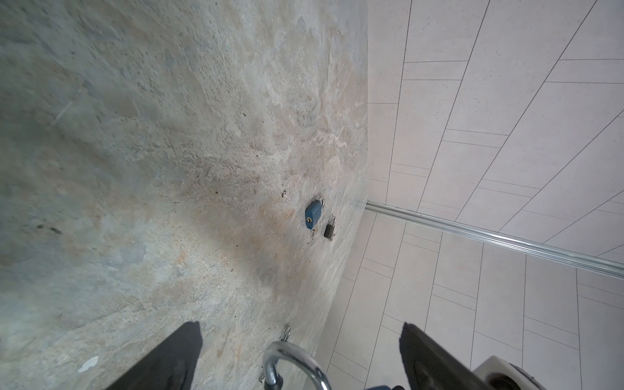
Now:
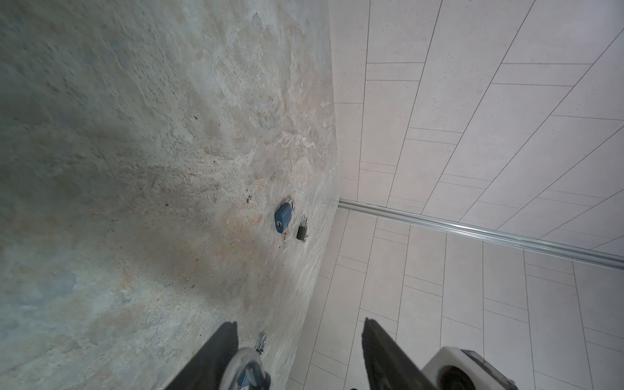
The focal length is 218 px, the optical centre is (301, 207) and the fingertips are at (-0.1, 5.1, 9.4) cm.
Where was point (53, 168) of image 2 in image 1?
[137, 154]
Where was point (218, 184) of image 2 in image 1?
[259, 177]
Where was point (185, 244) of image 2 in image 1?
[228, 230]
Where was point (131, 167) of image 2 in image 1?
[192, 156]
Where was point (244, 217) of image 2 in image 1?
[278, 211]
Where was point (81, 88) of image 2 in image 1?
[160, 87]
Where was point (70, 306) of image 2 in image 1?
[140, 272]
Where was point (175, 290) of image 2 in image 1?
[218, 271]
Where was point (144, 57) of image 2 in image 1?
[208, 60]
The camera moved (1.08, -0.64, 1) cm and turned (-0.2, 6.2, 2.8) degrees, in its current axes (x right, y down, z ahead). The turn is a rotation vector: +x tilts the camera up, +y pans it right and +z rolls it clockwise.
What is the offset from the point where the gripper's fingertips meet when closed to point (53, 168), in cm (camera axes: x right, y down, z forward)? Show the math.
In image 1: (137, 154)
Lens distortion: small
Corrected for the turn = (137, 154) rotated by (0.2, -6.2, -2.8) degrees = (94, 158)
Parallax in x = 94 - 53 = 41 px
Pixels from centre = 94 - 301 = -207 px
Depth = (focal length * move right - pixels from centre * move ahead) / parallax = (218 * 1.08 - (-207) * 1) / 41 = (235.44 - (-207)) / 41 = 442.44 / 41 = 10.8 cm
Right of the camera = (x - centre x) * depth / focal length = (53 - 301) * 10.8 / 218 = -12.3 cm
Down from the camera = (y - centre y) * depth / focal length = (168 - 207) * 10.8 / 218 = -1.9 cm
From the fingertips = (right, down, depth) - fingertips = (-12.3, -1.9, 10.8) - (-0.1, 5.1, 9.4) = (-12.2, -7.0, 1.4) cm
Would closing now pinch that exact spot? no
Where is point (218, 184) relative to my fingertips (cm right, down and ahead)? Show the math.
In image 1: (259, 177)
Lens distortion: small
Corrected for the turn = (259, 177) rotated by (0.2, -6.2, -2.8) degrees = (232, 178)
Parallax in x = 232 - 218 = 14 px
Pixels from centre = 232 - 301 = -69 px
Depth = (focal length * move right - pixels from centre * move ahead) / parallax = (218 * 1.08 - (-69) * 1) / 14 = (235.44 - (-69)) / 14 = 304.44 / 14 = 21.7 cm
Right of the camera = (x - centre x) * depth / focal length = (218 - 301) * 21.7 / 218 = -8.3 cm
Down from the camera = (y - centre y) * depth / focal length = (184 - 207) * 21.7 / 218 = -2.3 cm
From the fingertips = (right, down, depth) - fingertips = (-8.3, -2.3, 21.7) - (-0.1, 5.1, 9.4) = (-8.2, -7.4, 12.3) cm
Would closing now pinch that exact spot? no
